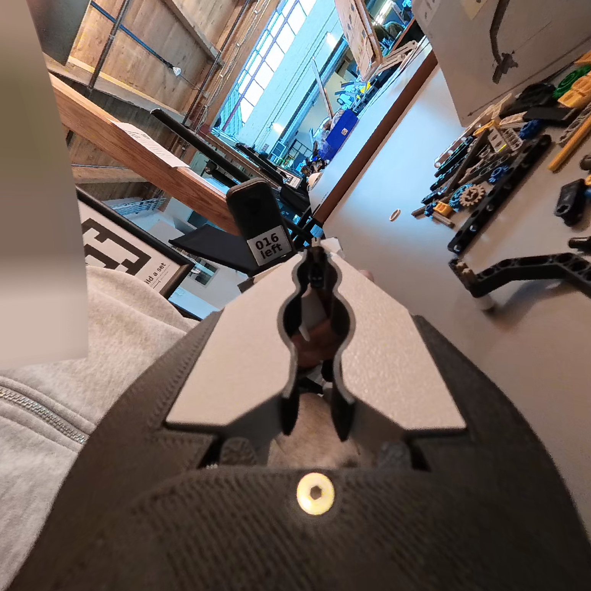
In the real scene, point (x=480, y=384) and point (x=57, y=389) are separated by 246 millimetres, point to point.
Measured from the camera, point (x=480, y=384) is 71 millimetres away.
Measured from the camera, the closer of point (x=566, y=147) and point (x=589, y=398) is point (x=589, y=398).
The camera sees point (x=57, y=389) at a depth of 214 millimetres.
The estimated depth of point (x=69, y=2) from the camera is 1834 millimetres.
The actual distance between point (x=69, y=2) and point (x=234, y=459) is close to 2822 millimetres.
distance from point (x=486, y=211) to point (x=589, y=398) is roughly 130 millimetres
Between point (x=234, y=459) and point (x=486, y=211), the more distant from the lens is point (x=486, y=211).
